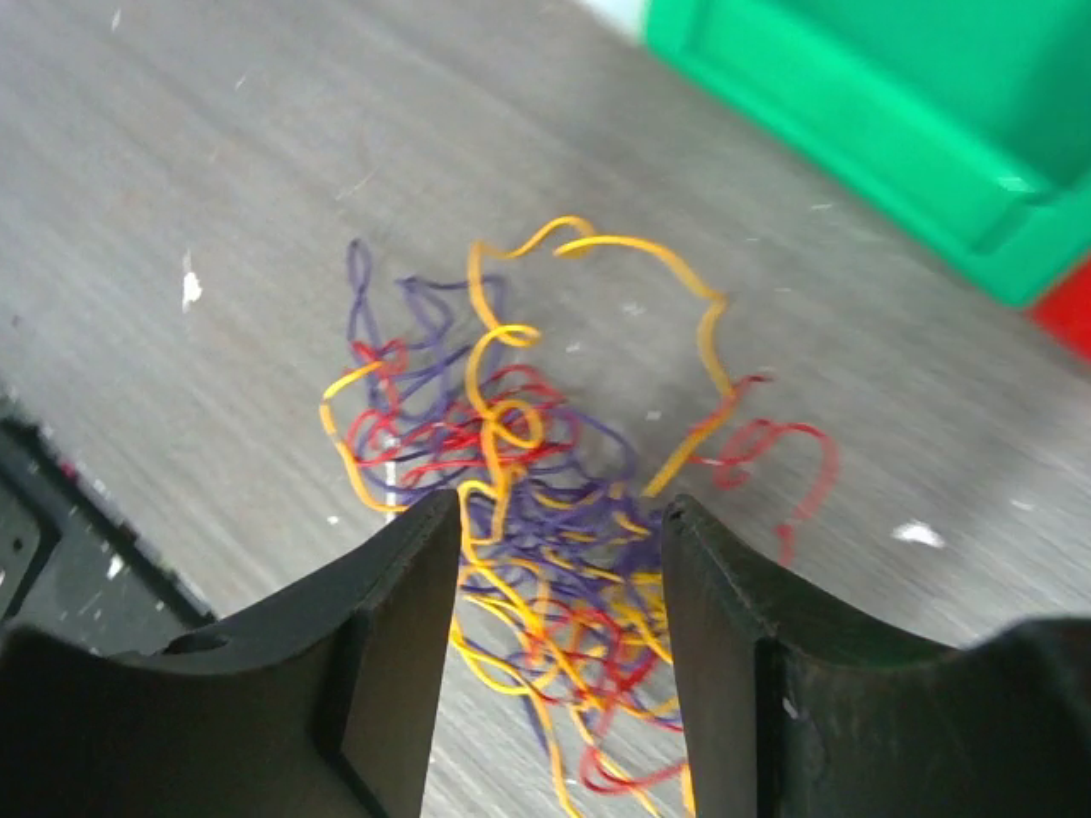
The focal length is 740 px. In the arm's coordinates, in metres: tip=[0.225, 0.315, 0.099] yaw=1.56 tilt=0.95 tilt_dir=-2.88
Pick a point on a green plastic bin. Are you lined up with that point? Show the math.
Green plastic bin: at (1003, 115)
Going straight down, the gripper lands at: (659, 482)
Error right in the image: about 0.096 m
Error up in the image: about 0.100 m
Image right, in the arm's axes = (cos(yaw), sin(yaw)) = (cos(1.56), sin(1.56)) = (0.011, 1.000)
Image up, in the arm's axes = (-sin(yaw), cos(yaw)) = (-1.000, 0.011)
Move = error right * image right + error up * image up = 0.096 * (0.011, 1.000) + 0.100 * (-1.000, 0.011) = (-0.099, 0.097) m
Target = tip + move = (0.225, 0.315) + (-0.099, 0.097) = (0.126, 0.412) m
Length of the move = sqrt((-0.099)^2 + 0.097^2) = 0.139 m
Lined up (within 0.02 m)? 0.139 >= 0.02, so no
